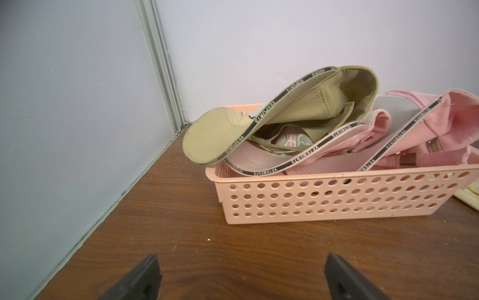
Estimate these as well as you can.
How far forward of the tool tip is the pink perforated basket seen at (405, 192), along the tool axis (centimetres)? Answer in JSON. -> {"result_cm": 9.8}
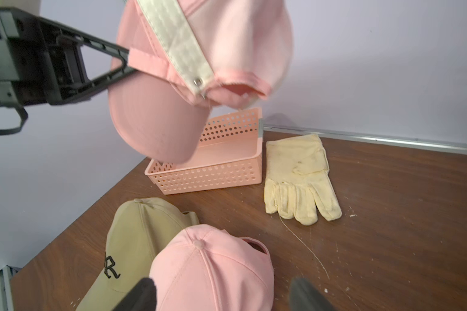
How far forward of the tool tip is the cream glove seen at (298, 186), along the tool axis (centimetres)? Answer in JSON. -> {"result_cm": 30.8}
